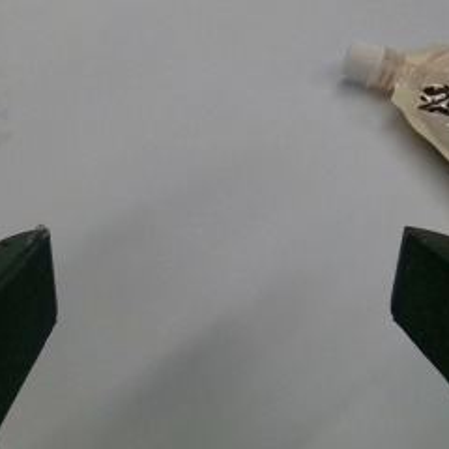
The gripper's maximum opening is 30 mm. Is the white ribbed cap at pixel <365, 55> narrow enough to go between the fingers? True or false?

True.

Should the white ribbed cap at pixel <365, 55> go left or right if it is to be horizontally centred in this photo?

Left.

